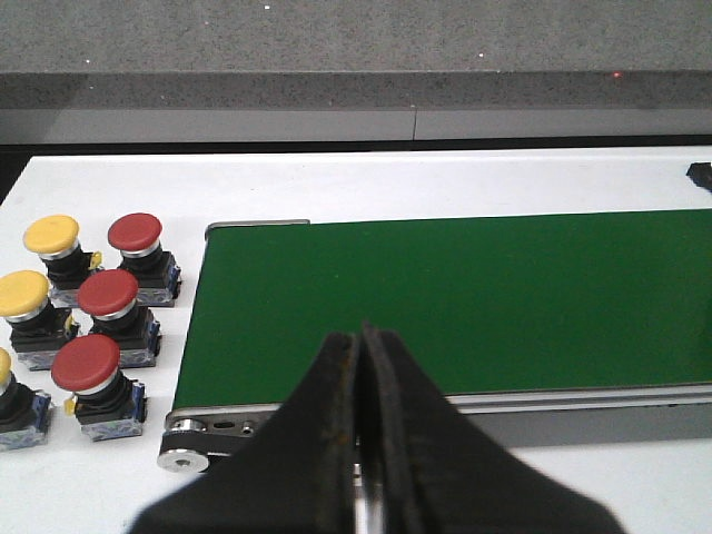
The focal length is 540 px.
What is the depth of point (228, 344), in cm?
34.3
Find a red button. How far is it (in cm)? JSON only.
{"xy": [87, 361], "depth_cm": 32.7}
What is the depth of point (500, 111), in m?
0.574
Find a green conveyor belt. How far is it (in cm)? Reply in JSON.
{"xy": [545, 300], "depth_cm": 36.6}
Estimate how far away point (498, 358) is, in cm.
33.5
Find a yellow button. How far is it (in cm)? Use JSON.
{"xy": [50, 234], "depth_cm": 40.2}
